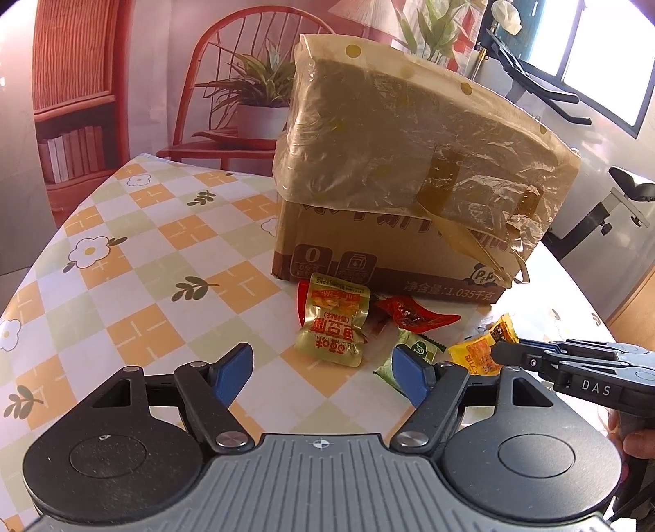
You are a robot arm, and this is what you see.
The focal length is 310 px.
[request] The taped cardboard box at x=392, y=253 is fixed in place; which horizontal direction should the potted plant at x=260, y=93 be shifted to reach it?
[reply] right
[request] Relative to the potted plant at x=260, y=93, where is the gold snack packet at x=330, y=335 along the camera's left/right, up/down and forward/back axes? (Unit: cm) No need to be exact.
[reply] 14 to the right; 46 down; 34 back
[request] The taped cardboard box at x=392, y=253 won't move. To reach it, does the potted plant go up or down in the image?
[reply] down
